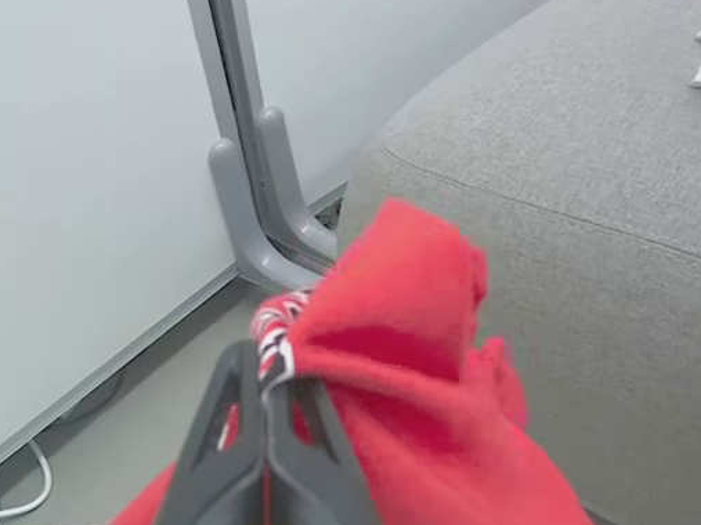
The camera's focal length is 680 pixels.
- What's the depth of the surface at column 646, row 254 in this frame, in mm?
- 397mm.
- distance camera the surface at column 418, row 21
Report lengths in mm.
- 966mm.
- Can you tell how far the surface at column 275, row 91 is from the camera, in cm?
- 82cm.
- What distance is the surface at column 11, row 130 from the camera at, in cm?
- 57cm.
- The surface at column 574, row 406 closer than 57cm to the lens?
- Yes.
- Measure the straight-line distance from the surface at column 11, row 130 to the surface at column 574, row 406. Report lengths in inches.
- 20in.
